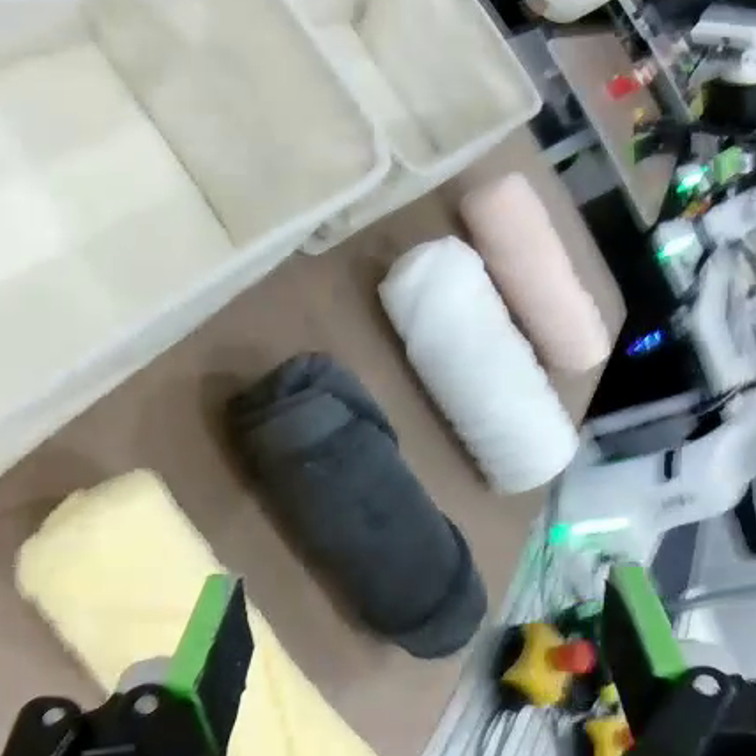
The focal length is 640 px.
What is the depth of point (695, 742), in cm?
8.0
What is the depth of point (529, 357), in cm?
50.8
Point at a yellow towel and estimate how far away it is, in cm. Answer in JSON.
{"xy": [117, 566], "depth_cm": 22.5}
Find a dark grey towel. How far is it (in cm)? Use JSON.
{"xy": [329, 468], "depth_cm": 33.9}
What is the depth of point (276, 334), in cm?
41.4
